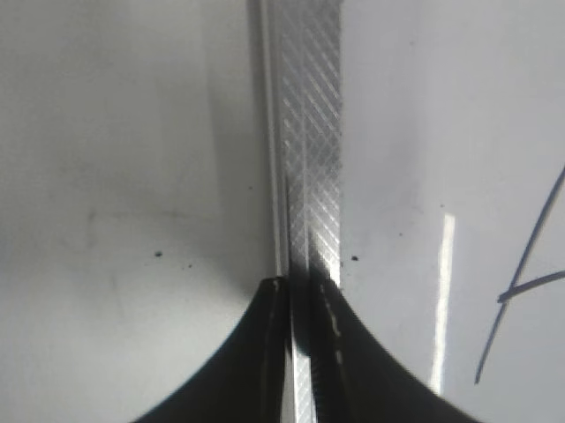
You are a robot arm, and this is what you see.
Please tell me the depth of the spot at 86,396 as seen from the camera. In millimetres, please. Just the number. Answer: 121
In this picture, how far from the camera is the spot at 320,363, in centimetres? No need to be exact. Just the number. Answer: 10
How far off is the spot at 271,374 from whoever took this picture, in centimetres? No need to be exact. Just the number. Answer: 8
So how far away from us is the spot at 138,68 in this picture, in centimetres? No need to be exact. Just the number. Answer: 10
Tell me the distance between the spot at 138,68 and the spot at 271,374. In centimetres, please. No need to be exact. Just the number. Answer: 7
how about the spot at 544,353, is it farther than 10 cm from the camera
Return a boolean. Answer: True
